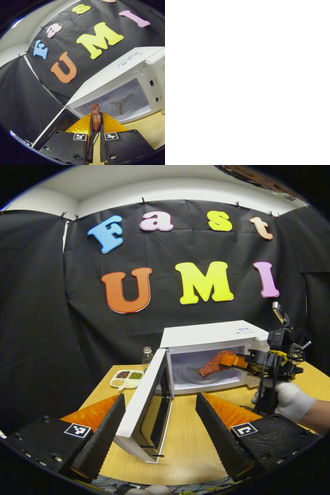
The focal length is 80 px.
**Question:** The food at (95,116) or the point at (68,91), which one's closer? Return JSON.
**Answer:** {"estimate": "food at (95,116)"}

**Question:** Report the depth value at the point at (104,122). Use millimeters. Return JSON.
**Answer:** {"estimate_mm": 92}

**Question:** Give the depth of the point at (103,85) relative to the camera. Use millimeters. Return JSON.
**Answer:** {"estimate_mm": 186}

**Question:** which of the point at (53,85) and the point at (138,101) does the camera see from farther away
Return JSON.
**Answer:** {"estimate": "point at (53,85)"}

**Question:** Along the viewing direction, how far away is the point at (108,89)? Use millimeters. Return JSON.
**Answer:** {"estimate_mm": 185}

